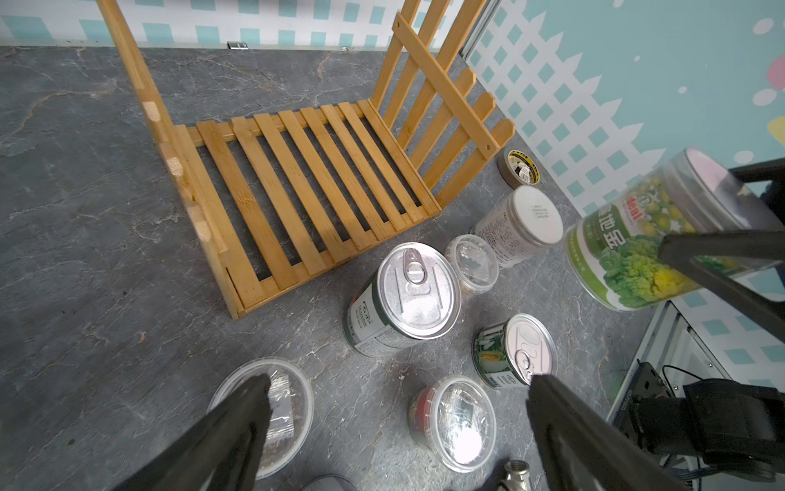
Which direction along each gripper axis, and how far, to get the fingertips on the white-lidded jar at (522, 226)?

157 mm right, 55 mm down, 250 mm forward.

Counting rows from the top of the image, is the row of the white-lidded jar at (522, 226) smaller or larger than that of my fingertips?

Smaller.

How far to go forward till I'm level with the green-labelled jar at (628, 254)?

116 mm.

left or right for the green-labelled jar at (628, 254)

Right.

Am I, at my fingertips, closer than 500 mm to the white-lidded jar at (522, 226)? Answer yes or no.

Yes.

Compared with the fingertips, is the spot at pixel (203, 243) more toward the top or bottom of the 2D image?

Top.

